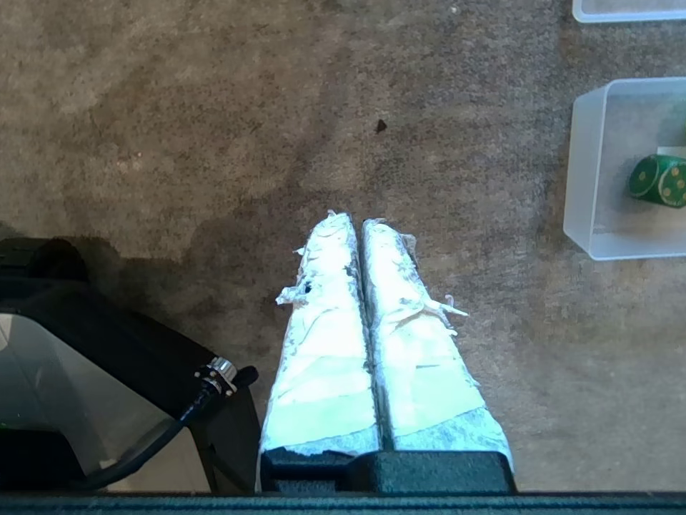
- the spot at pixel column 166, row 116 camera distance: 53.1 centimeters
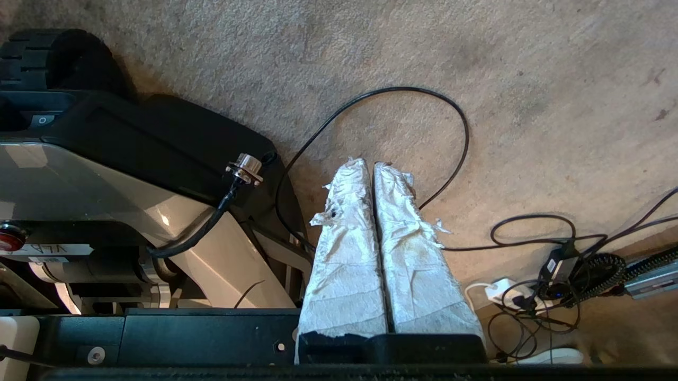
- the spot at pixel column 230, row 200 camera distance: 32.9 centimeters
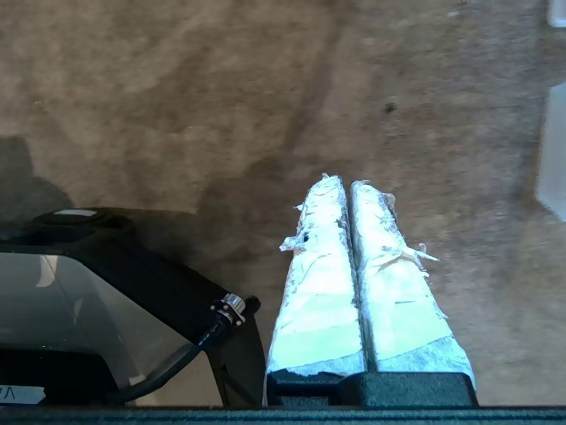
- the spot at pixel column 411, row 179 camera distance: 54.9 centimeters
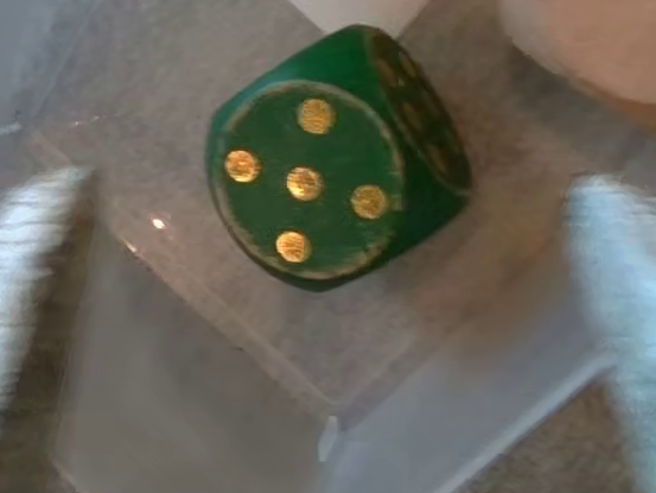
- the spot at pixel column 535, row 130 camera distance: 21.6 centimeters
